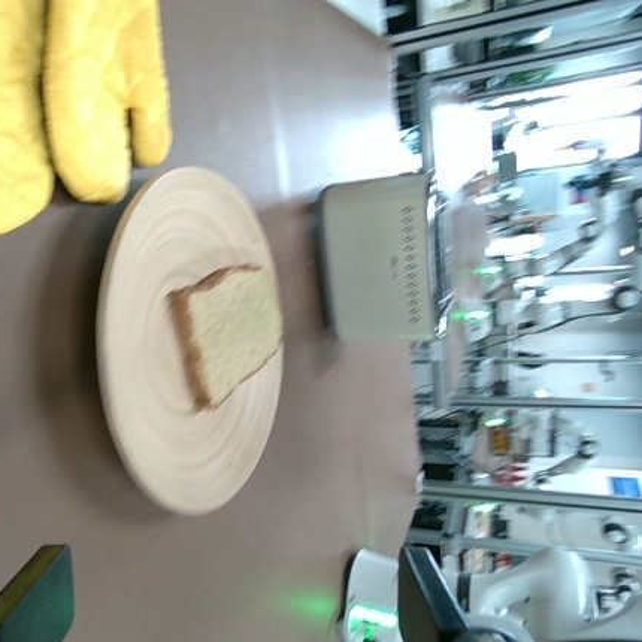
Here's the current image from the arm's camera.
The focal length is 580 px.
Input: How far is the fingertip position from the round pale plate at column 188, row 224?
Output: about 40.2 cm
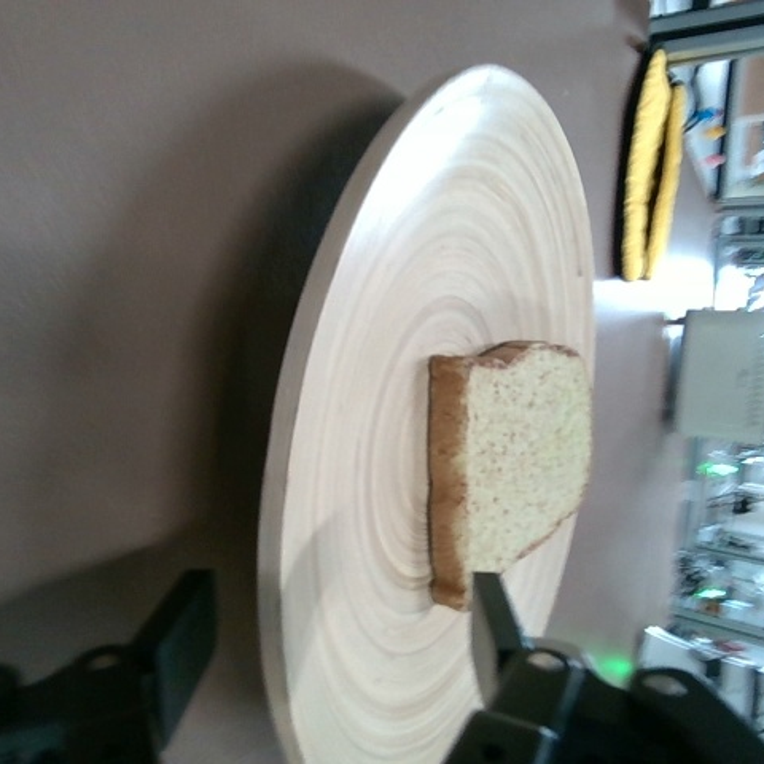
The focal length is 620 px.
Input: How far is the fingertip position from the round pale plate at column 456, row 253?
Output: about 15.7 cm
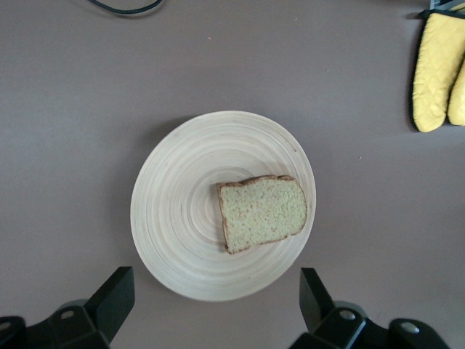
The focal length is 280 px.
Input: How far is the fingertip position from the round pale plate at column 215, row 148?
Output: about 28.9 cm
